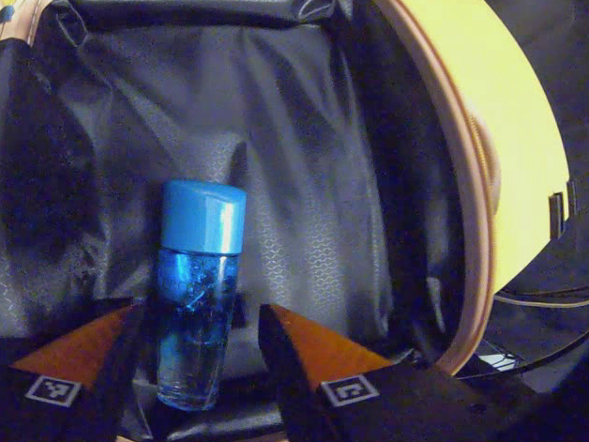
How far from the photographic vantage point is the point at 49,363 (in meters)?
0.067

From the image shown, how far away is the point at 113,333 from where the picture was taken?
0.341ft

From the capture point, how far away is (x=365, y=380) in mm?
82

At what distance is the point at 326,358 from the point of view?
0.102 metres

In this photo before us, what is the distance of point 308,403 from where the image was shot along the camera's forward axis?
7.9 centimetres

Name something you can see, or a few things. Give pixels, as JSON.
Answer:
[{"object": "suitcase", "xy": [474, 150]}, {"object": "blue-capped bottle", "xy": [194, 289]}]

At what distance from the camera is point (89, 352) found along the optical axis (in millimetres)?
84

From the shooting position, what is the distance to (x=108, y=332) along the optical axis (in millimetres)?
104

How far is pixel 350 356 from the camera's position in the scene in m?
0.104

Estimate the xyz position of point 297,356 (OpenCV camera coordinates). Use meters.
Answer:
(0.005, 0.057, 0.104)

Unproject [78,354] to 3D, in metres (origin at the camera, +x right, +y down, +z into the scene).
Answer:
(-0.072, 0.060, 0.080)
